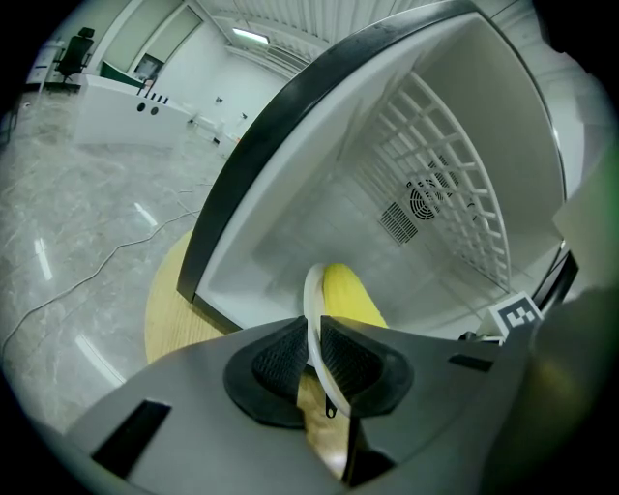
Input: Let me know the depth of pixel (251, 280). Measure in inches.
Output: 6.0 in, roughly.
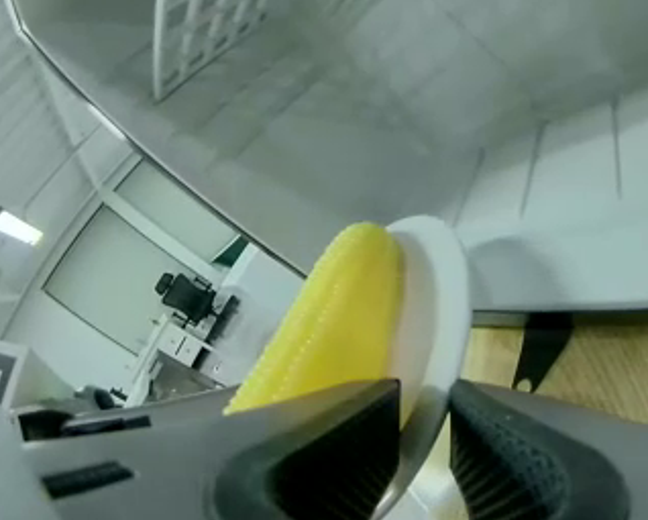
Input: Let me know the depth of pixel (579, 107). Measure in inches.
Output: 6.5 in, roughly.
